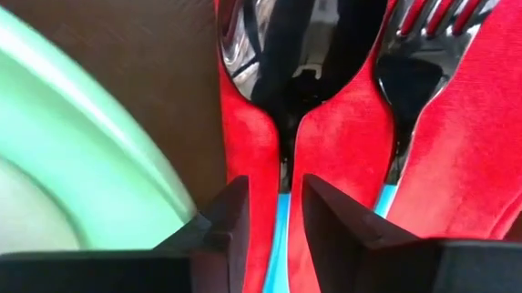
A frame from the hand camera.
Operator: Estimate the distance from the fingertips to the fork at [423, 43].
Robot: 6.6 cm
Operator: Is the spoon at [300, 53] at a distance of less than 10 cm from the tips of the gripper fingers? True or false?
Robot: true
